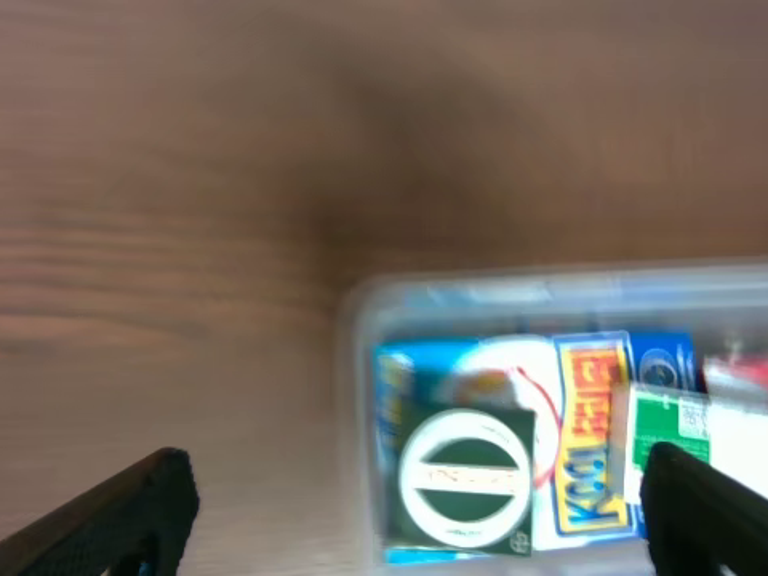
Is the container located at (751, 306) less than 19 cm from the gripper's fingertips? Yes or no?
No.

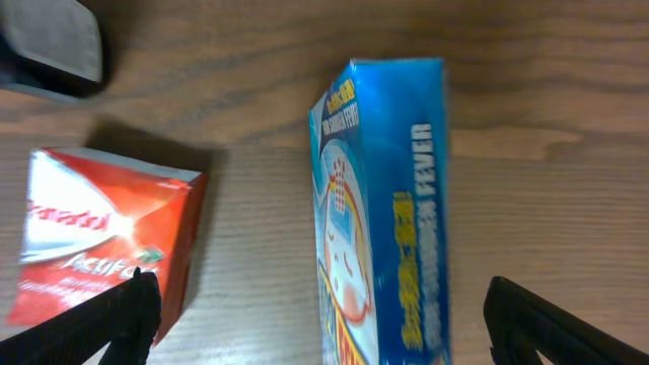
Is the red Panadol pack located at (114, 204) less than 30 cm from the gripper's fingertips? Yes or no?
Yes.

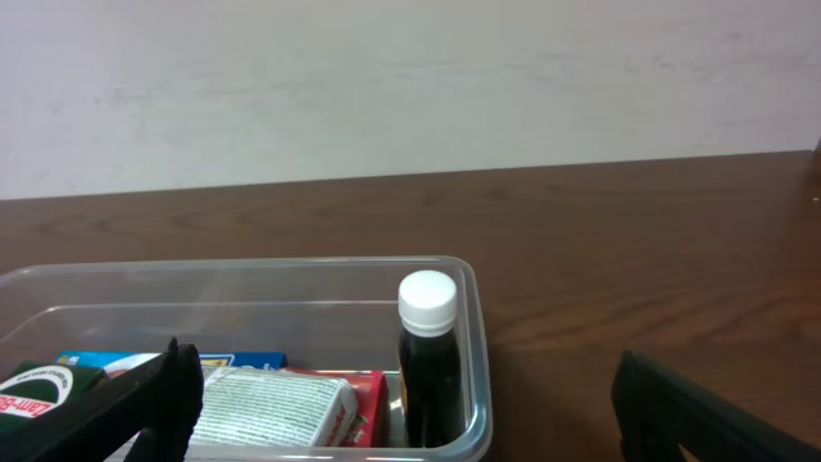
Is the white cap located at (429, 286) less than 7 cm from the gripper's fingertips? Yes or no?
No.

